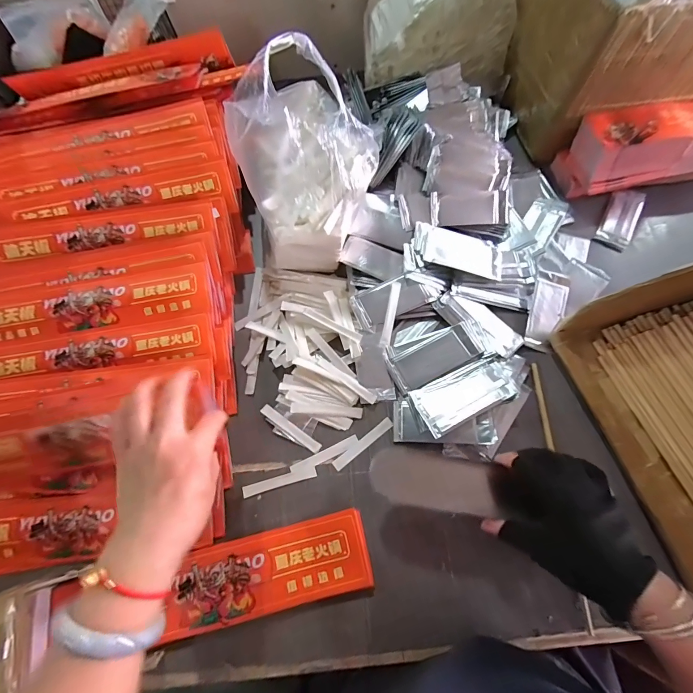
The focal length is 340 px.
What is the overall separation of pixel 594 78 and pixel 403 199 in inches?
12.18

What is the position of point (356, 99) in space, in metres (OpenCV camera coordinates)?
(0.016, -0.405, 0.564)

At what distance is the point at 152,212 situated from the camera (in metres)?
0.478

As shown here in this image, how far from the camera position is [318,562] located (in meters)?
0.385

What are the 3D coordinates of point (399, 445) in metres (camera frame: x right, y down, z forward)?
(0.068, 0.127, 0.441)

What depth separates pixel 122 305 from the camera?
0.448 metres

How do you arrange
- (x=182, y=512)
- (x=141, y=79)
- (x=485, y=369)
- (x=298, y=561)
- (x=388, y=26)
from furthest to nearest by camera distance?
(x=388, y=26)
(x=141, y=79)
(x=485, y=369)
(x=298, y=561)
(x=182, y=512)

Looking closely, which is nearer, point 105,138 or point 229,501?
point 229,501

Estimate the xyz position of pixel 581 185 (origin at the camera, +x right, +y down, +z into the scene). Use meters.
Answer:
(0.378, -0.259, 0.553)

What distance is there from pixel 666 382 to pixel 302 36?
0.570 metres

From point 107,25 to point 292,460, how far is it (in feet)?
2.414

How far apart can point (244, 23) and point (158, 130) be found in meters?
0.351

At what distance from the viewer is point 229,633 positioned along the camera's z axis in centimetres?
36.8

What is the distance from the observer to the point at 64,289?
0.454 meters

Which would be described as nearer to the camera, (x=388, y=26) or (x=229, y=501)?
(x=229, y=501)

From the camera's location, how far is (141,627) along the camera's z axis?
0.237 metres

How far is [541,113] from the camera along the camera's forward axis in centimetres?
57.0

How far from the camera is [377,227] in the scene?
0.521 meters

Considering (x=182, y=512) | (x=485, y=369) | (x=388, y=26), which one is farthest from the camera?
(x=388, y=26)

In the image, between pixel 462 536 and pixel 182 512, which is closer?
pixel 182 512

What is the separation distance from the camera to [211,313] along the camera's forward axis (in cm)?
45.2

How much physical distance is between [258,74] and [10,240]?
0.416m

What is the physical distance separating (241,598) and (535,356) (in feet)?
1.526
